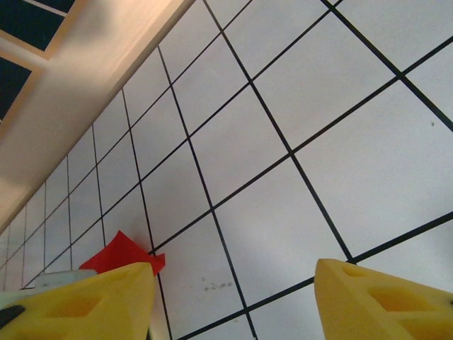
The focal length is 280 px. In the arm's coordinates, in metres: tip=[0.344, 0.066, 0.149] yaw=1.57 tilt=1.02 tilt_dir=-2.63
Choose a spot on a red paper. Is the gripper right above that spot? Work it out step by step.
Red paper: at (122, 251)
Going straight down, the gripper lands at: (355, 276)
Gap right in the image ≈ -0.268 m
Gap up in the image ≈ 0.034 m
Image right, in the arm's axes = (cos(yaw), sin(yaw)) = (cos(1.57), sin(1.57)) = (0.001, 1.000)
Image up, in the arm's axes = (-sin(yaw), cos(yaw)) = (-1.000, 0.001)
Move = gap right × image right + gap up × image up = -0.268 × (0.001, 1.000) + 0.034 × (-1.000, 0.001) = (-0.034, -0.268) m
Goal = tip + move = (0.344, 0.066) + (-0.034, -0.268) = (0.310, -0.202) m
Length of the move = √((-0.034)² + (-0.268)²) = 0.270 m
Lined up (within 0.02 m)? 0.270 ≥ 0.02, so no
